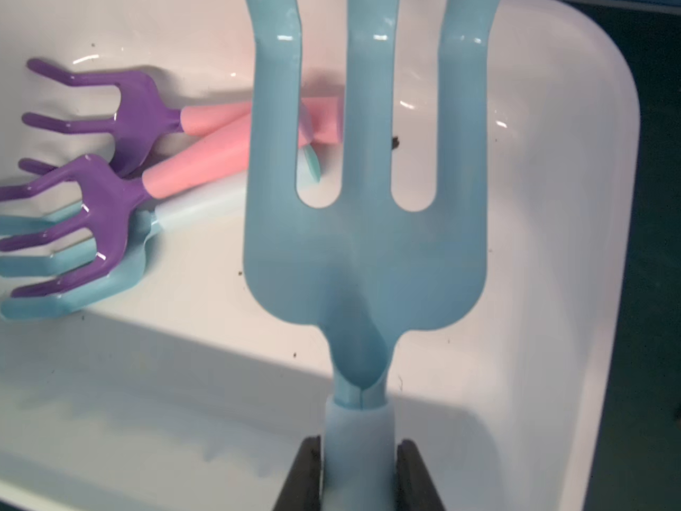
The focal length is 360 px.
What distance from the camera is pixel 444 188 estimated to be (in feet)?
0.321

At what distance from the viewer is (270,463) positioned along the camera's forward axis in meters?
0.201

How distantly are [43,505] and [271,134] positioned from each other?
0.190 meters

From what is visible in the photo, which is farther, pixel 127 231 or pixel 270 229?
pixel 127 231

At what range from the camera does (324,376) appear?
0.214 metres

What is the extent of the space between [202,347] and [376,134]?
0.585 feet

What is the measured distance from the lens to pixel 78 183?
0.219m

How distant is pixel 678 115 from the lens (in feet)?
0.684

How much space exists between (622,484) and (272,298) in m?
0.226

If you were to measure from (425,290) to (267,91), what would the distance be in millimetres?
72

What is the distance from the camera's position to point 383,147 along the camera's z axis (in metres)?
0.103

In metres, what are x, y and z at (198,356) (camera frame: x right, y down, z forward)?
(-0.090, 0.060, 0.224)

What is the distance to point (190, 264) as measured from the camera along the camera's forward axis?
0.230m

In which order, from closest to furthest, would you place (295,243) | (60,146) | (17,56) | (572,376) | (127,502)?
(295,243) → (572,376) → (127,502) → (17,56) → (60,146)

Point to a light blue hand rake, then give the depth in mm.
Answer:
(362, 259), 97 mm

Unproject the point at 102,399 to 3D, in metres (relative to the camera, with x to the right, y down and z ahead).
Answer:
(-0.152, 0.086, 0.224)

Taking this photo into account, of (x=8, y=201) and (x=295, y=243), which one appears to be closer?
(x=295, y=243)

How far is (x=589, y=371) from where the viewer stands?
0.444 ft
